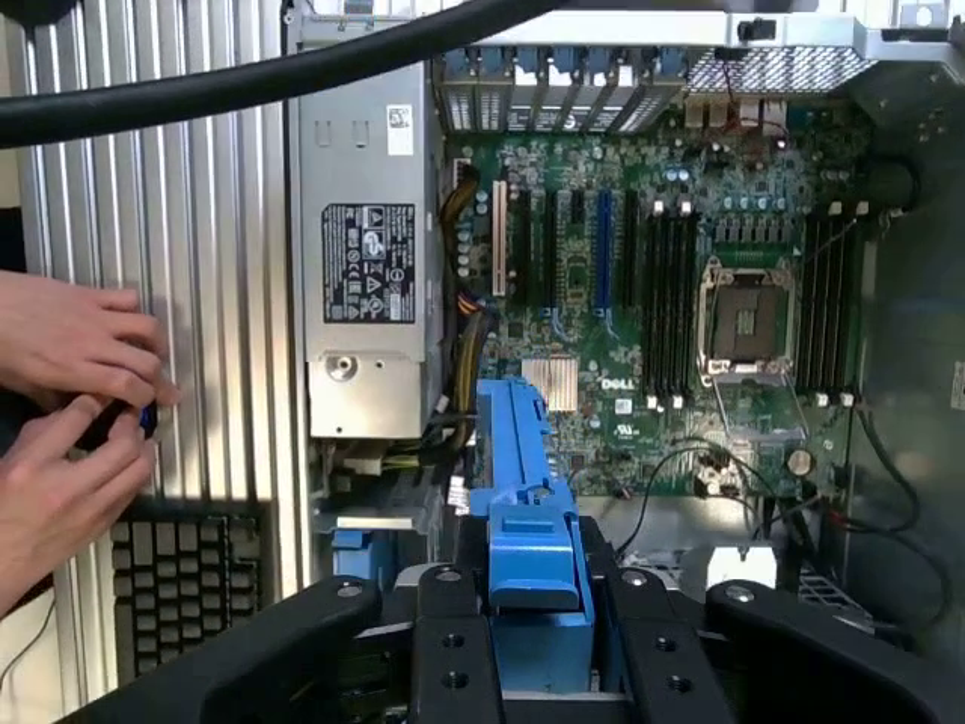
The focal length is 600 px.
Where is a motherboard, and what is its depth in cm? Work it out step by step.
Position in the image: (668, 272)
Edge pixels: (477, 301), (857, 297)
Span in pixels = sqrt((857 - 477)**2 + (301 - 297)**2) = 380 px
Real span ~ 30.3 cm
Depth = focal length * real span / span in pixels = 600 * 30.3 / 380 = 47.8 cm
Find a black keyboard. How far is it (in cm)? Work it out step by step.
Position in the image: (189, 569)
Edge pixels: (117, 596), (261, 591)
Span in pixels = sqrt((261 - 117)**2 + (596 - 591)**2) = 144 px
Real span ~ 12.0 cm
Depth = focal length * real span / span in pixels = 600 * 12.0 / 144 = 50.0 cm
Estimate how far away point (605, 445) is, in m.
0.487
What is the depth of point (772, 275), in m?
0.465
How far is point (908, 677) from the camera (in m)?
0.080
